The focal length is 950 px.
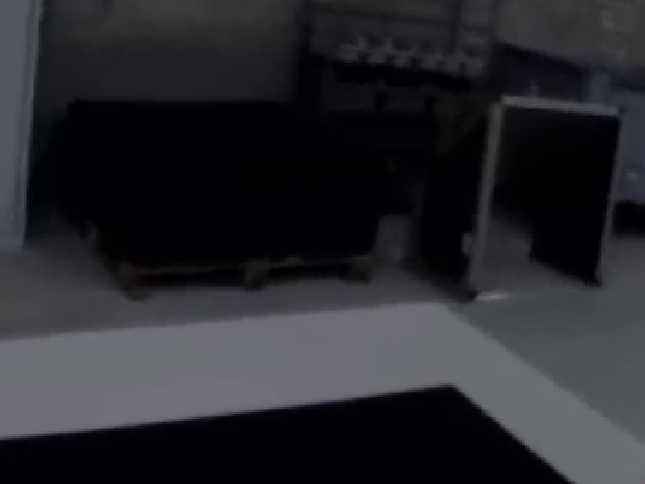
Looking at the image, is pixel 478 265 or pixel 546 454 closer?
pixel 546 454

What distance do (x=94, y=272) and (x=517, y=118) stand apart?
1.856 m

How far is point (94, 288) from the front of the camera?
3314mm

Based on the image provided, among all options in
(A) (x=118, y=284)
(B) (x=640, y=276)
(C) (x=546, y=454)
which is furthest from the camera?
(B) (x=640, y=276)

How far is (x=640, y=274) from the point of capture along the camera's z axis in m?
4.552

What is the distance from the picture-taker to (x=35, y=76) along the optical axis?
3.386 meters

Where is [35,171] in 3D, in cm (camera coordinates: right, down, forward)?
(-119.3, -30.8, 377.8)

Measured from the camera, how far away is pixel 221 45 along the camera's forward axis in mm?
3959

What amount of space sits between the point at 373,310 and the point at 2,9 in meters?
2.370

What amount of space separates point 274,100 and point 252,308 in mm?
1209

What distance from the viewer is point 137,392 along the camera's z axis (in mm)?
1040

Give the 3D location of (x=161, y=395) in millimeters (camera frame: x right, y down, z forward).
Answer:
(-180, 171, 1037)

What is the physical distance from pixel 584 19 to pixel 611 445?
395.6cm

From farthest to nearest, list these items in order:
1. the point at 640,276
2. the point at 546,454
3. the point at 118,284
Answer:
the point at 640,276
the point at 118,284
the point at 546,454

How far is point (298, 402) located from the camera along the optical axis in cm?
107.1

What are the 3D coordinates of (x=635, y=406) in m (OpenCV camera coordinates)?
(1.076, 0.543, 3.027)

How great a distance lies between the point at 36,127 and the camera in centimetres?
373.6

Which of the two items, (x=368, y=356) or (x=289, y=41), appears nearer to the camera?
(x=368, y=356)

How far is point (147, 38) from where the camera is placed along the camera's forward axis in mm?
3811

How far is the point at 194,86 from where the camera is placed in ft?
13.070

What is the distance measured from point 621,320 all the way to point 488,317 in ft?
2.220

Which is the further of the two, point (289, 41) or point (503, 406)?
point (289, 41)

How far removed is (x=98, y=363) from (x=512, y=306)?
2.885 meters
